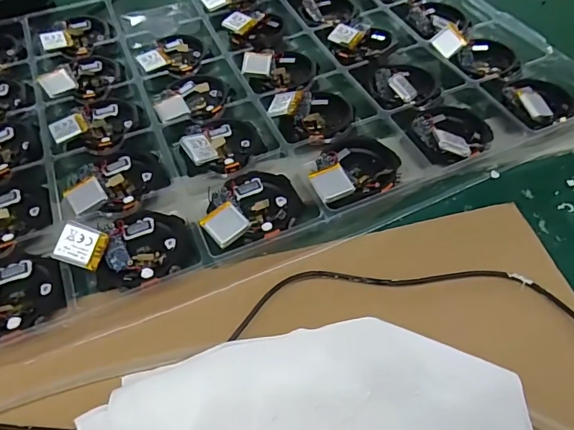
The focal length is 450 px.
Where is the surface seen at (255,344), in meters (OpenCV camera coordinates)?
(-0.015, 0.063, 0.219)

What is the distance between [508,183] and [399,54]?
141 millimetres

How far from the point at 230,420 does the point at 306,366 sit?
0.041 metres

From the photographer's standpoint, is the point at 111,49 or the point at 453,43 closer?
the point at 453,43

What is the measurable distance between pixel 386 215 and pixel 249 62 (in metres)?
0.167

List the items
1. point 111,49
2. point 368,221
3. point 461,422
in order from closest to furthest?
point 461,422 < point 368,221 < point 111,49

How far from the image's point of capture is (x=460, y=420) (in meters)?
0.198

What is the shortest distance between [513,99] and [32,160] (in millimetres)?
325

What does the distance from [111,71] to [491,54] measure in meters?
0.302

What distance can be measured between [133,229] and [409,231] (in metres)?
0.164

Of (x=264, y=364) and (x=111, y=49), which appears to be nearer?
(x=264, y=364)

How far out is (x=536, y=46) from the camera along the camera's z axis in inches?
13.54

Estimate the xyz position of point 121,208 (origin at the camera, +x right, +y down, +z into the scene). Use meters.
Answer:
(-0.101, -0.004, 0.275)

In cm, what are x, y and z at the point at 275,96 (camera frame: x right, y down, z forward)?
(-0.9, -8.5, 32.4)

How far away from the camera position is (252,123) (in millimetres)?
321

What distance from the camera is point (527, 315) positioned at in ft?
0.777

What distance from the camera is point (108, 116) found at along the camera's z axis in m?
0.331

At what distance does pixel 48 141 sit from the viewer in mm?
302

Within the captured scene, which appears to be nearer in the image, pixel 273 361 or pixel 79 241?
pixel 273 361

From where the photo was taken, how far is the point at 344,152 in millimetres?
296

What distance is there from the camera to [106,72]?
364 mm

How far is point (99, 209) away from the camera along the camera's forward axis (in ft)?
0.886

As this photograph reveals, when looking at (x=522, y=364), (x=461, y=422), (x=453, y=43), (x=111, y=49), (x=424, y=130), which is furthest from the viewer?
(x=111, y=49)
